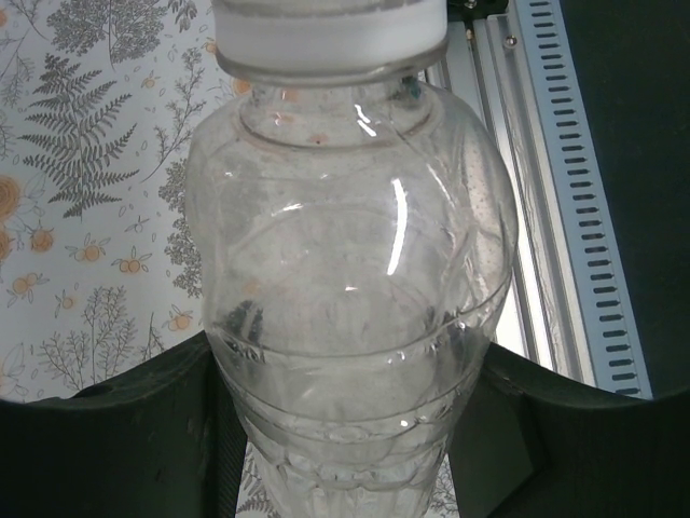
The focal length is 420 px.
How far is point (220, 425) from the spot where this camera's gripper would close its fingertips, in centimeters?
5.9

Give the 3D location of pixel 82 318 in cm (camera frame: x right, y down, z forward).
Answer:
(-20.3, 4.6, 32.9)

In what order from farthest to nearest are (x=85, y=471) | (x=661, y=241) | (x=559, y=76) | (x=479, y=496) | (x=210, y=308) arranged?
(x=559, y=76) > (x=661, y=241) > (x=210, y=308) > (x=479, y=496) > (x=85, y=471)

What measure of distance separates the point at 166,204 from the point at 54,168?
0.340 ft

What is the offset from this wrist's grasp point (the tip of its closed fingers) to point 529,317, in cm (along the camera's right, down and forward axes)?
(14.6, 2.6, 17.8)

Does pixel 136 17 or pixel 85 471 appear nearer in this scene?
pixel 85 471

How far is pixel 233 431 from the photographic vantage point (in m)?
0.12

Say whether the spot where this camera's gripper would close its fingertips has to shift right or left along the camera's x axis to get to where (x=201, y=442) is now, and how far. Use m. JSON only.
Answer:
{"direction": "left", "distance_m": 0.032}

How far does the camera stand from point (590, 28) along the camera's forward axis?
37.8cm

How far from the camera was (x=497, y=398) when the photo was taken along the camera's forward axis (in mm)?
80

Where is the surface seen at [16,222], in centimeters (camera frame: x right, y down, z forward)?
(-26.7, -3.0, 34.5)

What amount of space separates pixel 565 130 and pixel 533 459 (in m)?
0.36

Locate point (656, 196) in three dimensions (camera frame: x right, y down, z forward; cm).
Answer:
(26.1, -5.2, 34.6)

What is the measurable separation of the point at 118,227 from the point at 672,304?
17.63 inches

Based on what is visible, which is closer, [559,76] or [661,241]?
[661,241]

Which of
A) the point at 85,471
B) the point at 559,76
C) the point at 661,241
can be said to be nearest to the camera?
the point at 85,471

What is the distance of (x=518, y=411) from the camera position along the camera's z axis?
0.07 m

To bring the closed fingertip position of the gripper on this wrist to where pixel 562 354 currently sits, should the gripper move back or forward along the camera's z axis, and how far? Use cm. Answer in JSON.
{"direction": "forward", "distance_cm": 17.3}

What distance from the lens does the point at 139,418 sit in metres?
0.07

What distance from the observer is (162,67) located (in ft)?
1.22

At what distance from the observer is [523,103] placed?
0.36 m

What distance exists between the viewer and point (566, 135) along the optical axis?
14.08 inches

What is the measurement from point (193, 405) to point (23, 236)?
346 mm

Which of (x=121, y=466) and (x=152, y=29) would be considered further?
(x=152, y=29)

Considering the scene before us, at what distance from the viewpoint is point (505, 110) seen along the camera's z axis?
14.27 inches

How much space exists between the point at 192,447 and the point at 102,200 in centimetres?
32.2

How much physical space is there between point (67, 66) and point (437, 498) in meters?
0.47
